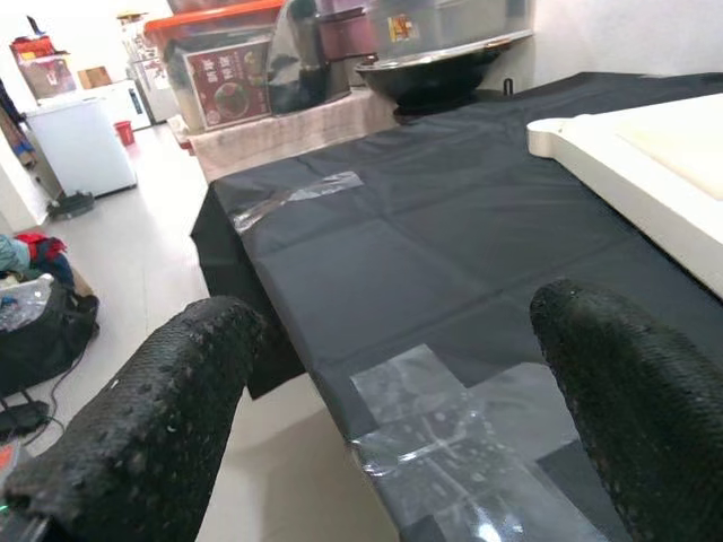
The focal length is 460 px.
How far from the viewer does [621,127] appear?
57.2cm

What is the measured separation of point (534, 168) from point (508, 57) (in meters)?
0.638

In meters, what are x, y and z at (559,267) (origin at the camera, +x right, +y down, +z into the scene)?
(0.164, 0.001, 0.387)

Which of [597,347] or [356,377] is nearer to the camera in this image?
[597,347]

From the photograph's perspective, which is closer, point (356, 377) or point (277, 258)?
point (356, 377)

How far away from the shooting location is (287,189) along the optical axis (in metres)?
0.666

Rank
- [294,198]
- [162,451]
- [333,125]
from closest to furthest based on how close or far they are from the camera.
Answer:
[162,451], [294,198], [333,125]

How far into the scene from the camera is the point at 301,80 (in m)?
1.197

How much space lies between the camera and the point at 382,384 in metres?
0.303

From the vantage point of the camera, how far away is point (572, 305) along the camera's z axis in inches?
3.43

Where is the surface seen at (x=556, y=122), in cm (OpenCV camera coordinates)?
(24.5, -18.5, 58.7)

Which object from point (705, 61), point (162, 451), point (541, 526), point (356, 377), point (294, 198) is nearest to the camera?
point (162, 451)

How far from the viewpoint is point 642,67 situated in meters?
0.868

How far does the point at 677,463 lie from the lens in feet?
0.201

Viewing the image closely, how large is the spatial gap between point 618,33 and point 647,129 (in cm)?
44.8

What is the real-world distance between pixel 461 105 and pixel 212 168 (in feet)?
2.050

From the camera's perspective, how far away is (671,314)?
0.317 meters

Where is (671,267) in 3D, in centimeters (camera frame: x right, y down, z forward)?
(24.6, 0.1, 36.5)

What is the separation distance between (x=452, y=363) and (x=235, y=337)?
0.785 feet

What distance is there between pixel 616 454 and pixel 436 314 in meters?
0.284

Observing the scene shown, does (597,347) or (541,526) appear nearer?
(597,347)

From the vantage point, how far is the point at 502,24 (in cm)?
101.4
